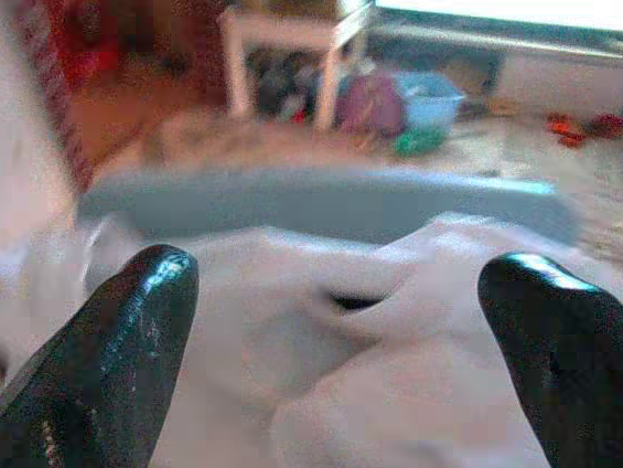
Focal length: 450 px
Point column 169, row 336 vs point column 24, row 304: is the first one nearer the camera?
yes
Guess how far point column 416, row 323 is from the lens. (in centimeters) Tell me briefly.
It's about 16.9 cm away.
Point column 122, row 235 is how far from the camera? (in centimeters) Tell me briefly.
About 27.2 cm.
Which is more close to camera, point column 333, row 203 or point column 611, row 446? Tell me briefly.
Looks like point column 611, row 446.
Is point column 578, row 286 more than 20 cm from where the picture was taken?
no
